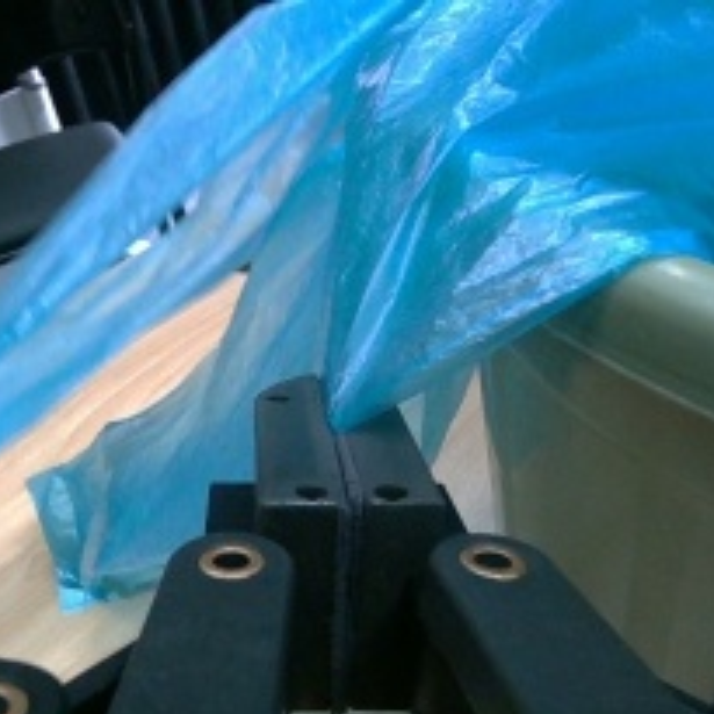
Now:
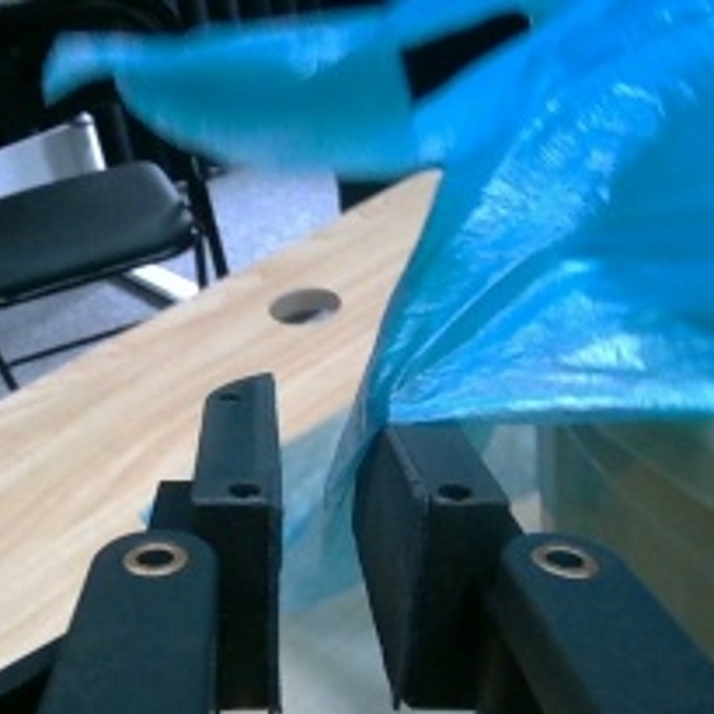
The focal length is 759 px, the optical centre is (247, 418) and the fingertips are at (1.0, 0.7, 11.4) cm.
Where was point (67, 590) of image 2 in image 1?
[14, 559]
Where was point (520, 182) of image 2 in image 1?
[430, 60]
